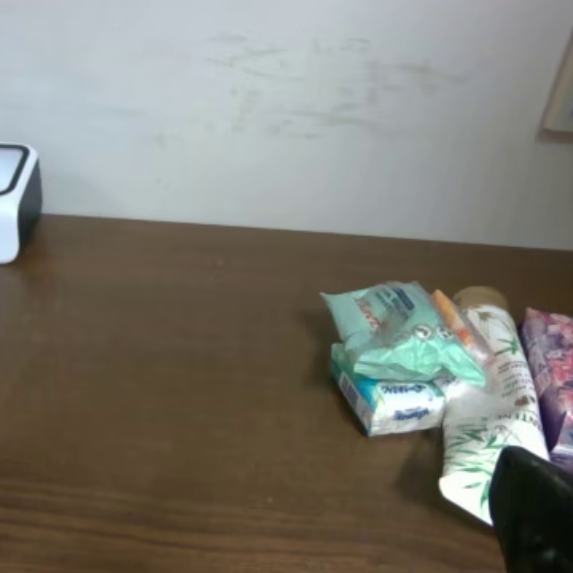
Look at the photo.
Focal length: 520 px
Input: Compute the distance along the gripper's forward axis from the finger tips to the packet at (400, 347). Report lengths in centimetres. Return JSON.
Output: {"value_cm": 21.2}
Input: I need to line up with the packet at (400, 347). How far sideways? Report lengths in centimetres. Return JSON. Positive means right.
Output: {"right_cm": 11.1}
